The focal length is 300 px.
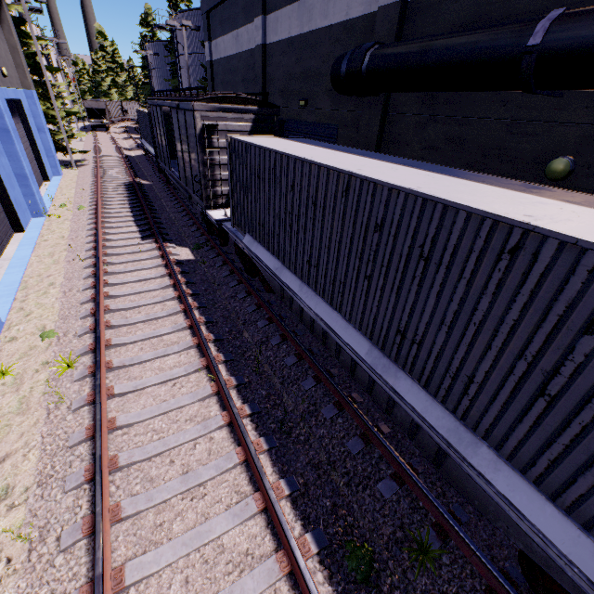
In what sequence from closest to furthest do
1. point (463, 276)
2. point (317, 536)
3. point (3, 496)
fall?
point (463, 276) → point (317, 536) → point (3, 496)

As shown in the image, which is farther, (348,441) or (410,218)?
(348,441)

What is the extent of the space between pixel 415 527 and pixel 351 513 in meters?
0.88

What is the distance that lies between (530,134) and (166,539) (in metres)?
9.68

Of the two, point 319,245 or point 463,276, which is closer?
point 463,276

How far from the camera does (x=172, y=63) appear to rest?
121 ft

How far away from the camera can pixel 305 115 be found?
42.3ft

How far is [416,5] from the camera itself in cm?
775

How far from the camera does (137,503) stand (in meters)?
4.16

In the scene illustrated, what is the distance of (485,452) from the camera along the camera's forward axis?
337 cm

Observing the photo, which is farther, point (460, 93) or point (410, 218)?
point (460, 93)

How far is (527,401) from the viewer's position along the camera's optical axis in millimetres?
2957

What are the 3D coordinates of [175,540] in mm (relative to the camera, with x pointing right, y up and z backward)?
(-1574, -3166, -3859)

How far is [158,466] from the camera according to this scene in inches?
185

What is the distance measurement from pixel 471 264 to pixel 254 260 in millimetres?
6219

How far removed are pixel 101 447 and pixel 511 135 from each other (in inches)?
392

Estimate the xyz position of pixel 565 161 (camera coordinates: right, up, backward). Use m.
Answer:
(5.20, 2.63, -5.75)

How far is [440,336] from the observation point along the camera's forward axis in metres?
3.65

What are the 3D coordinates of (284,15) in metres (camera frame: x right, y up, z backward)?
(-0.53, 12.03, -12.68)

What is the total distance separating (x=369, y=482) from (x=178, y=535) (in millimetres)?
2842

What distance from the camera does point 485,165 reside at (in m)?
7.14

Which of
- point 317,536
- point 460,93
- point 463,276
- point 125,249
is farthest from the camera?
point 125,249

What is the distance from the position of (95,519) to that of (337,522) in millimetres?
3211
